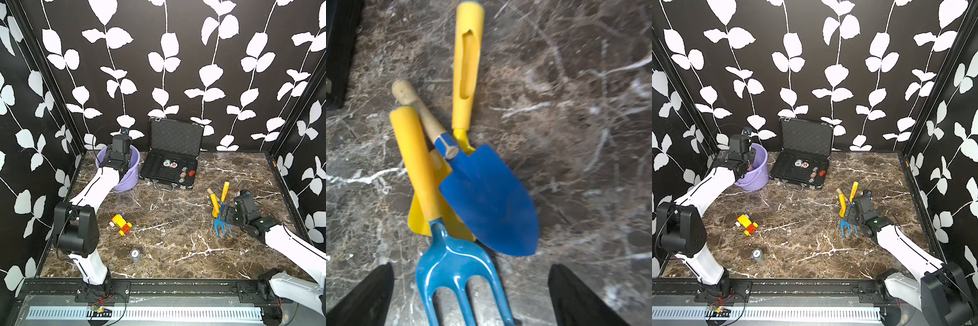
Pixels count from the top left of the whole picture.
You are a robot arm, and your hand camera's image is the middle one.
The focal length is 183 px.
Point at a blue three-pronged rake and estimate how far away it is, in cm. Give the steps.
Position in the image: (453, 262)
Edge pixels: (419, 291), (494, 266)
Size in the image = √((494 - 419)² + (291 - 266)²) = 79 px
Actual size ≈ 7.2 cm
Distance = focal length · actual size / size in the image = 183 · 7.2 / 79 = 16.7 cm
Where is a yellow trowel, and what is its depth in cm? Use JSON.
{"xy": [466, 65], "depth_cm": 17.0}
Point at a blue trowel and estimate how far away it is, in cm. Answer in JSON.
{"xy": [490, 203], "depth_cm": 16.0}
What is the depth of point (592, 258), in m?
0.154
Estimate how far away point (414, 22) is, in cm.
24.1
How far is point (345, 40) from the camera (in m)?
0.236
